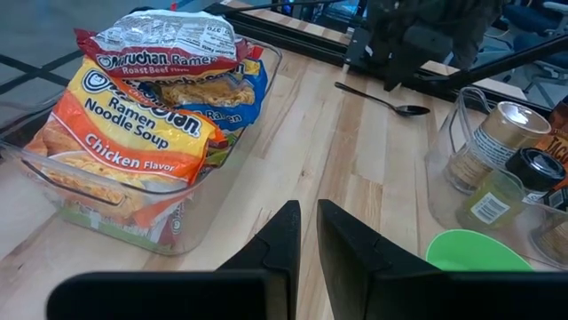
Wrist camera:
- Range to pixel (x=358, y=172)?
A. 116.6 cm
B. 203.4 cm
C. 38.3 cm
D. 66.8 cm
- C
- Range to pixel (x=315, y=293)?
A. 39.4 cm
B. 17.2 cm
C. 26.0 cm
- C
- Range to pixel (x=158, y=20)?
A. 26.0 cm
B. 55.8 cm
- A
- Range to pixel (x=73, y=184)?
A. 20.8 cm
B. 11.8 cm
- A
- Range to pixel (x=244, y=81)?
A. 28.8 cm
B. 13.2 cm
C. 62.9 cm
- A
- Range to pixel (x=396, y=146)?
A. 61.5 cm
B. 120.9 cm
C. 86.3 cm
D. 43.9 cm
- D
